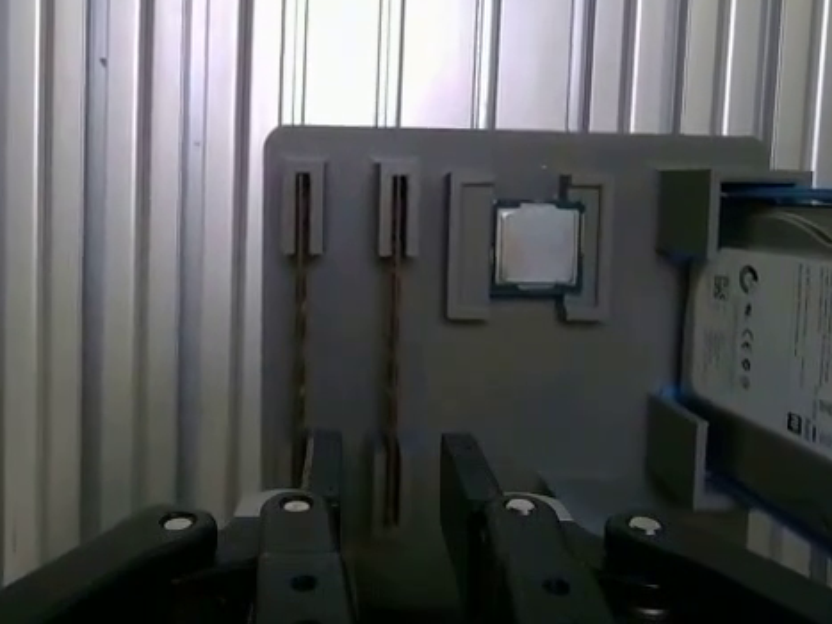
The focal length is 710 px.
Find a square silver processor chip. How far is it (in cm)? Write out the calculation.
Pixel: (538, 232)
Edges: (535, 290), (539, 203)
Size in the image = sqrt((539 - 535)**2 + (290 - 203)**2) = 87 px
Actual size ~ 3.4 cm
Distance = focal length * actual size / size in the image = 710 * 3.4 / 87 = 27.7 cm
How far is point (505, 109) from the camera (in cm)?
28.6
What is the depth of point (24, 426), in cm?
28.8
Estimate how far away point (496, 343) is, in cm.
28.4
